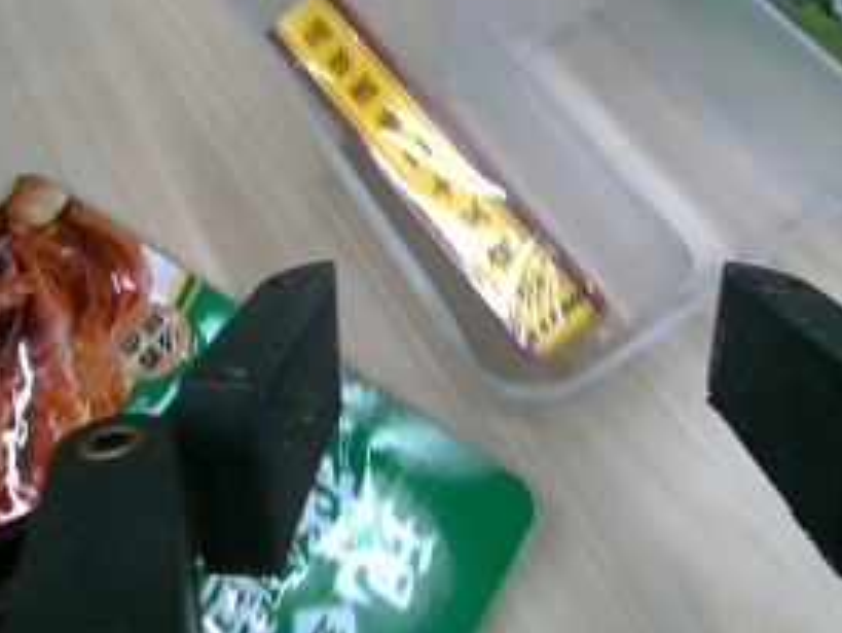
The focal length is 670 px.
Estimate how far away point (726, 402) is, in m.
0.101
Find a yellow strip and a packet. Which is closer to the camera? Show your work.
Yellow strip: pixel (544, 307), depth ≈ 16.0 cm
Packet: pixel (44, 325), depth ≈ 21.8 cm
Depths: 16.0 < 21.8
Closer: yellow strip
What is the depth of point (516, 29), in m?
0.264
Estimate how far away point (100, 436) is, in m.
0.067
